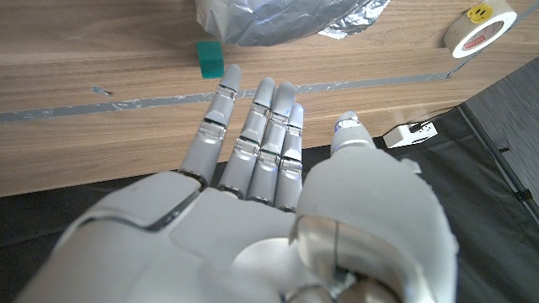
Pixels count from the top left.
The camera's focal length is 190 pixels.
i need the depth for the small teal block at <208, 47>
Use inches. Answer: 8 in
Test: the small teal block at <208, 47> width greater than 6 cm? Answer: nope
